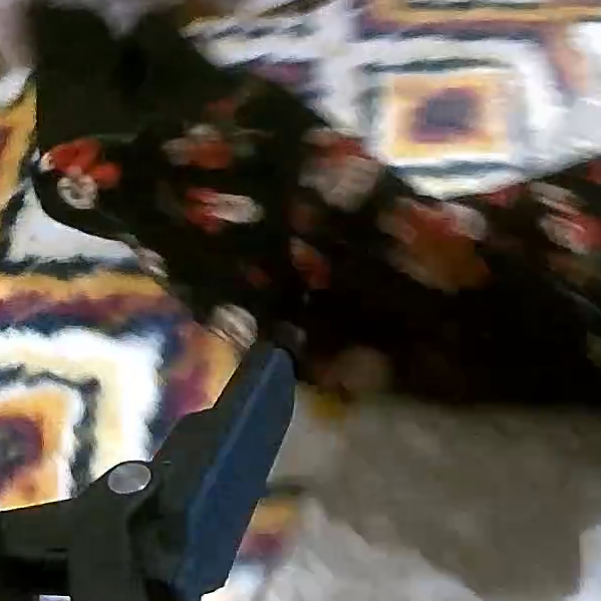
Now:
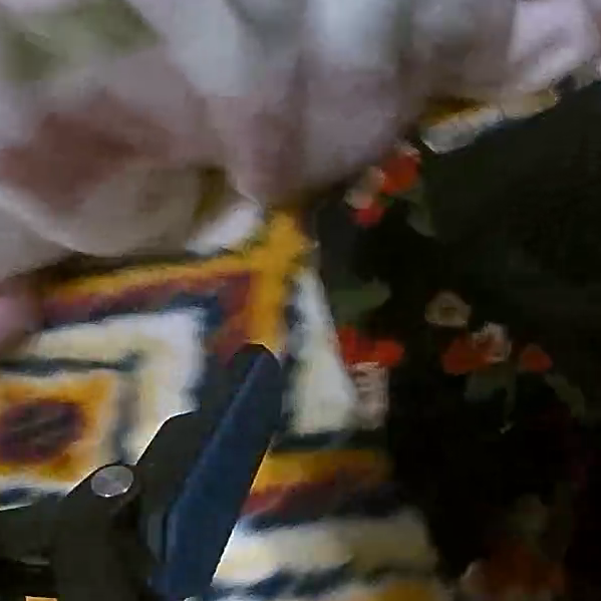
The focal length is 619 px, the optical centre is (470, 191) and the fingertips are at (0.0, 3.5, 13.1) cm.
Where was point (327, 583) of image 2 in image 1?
[3, 379]
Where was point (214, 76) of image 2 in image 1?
out of view
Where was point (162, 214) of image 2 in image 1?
out of view
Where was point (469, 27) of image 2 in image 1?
out of view
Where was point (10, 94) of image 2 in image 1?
out of view
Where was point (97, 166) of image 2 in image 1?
out of view
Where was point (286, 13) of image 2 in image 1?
out of view
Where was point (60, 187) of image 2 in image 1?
out of view
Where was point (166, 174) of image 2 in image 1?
out of view
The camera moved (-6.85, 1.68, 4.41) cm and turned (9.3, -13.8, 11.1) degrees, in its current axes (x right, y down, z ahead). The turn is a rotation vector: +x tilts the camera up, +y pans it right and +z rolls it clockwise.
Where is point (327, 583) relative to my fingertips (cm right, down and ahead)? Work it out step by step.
In image 1: (3, 379)
Lens distortion: too large to triangulate
Estimated depth ≈ 13.8 cm
Right of the camera ≈ -3.8 cm
Down from the camera ≈ 10.5 cm
From the fingertips = (right, down, depth) − fingertips = (-3.8, 10.5, 13.8) − (0.0, 3.5, 13.1) = (-3.8, 7.0, 0.7) cm
If I closed now, would that point be between the fingertips? no
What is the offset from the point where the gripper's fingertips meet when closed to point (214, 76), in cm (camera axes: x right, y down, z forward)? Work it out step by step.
In image 1: out of view, so can't triangulate
Estimated depth ≈ 17.0 cm
Right of the camera ≈ -7.6 cm
Down from the camera ≈ -3.4 cm
From the fingertips = (right, down, depth) − fingertips = (-7.6, -3.4, 17.0) − (0.0, 3.5, 13.1) = (-7.6, -6.9, 3.9) cm
If I closed now, would that point be between the fingertips? no
